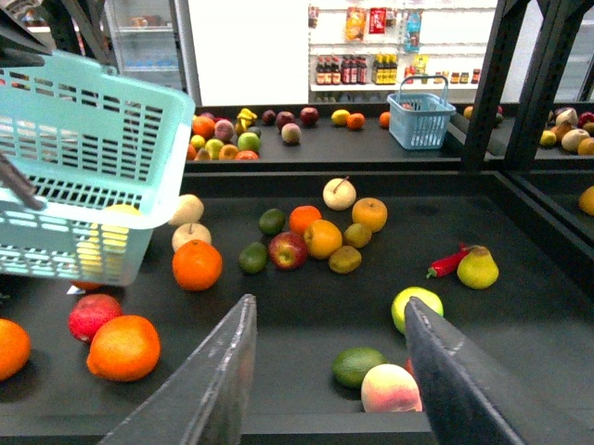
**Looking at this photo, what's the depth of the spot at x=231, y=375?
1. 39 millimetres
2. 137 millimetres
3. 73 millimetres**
3

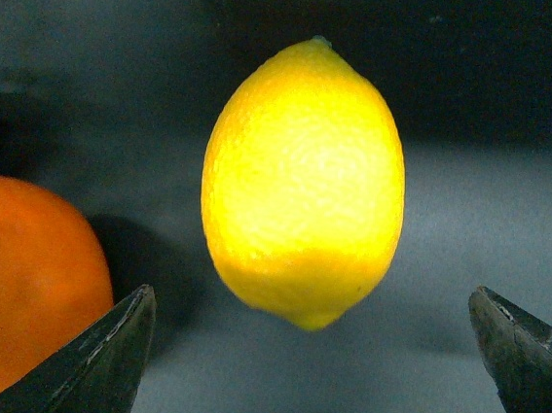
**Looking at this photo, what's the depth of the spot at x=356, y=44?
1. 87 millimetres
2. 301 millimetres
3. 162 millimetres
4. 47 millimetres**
3

